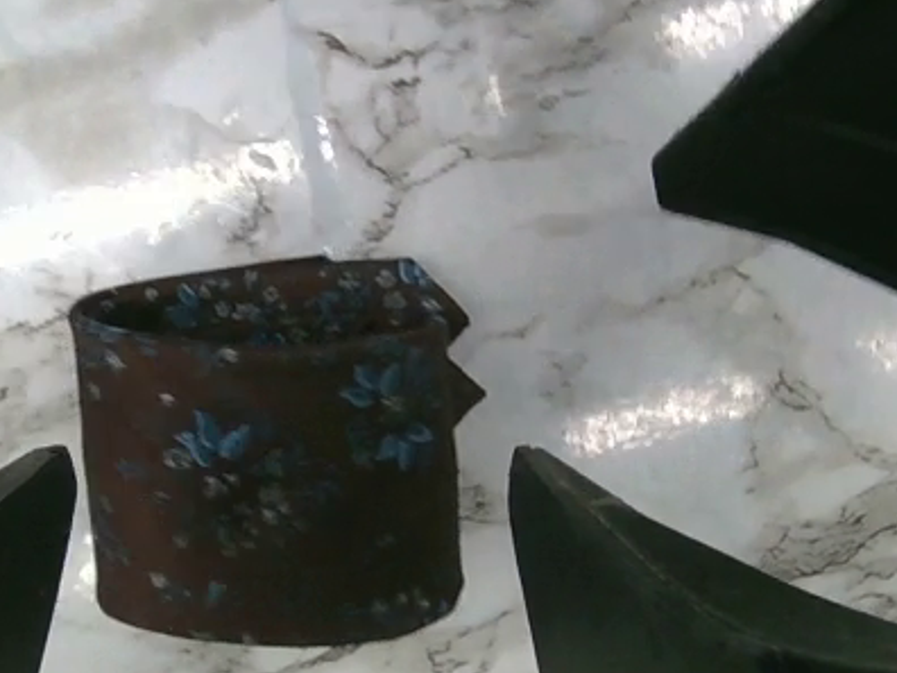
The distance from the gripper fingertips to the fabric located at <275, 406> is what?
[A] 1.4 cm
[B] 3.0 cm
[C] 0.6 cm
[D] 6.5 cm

B

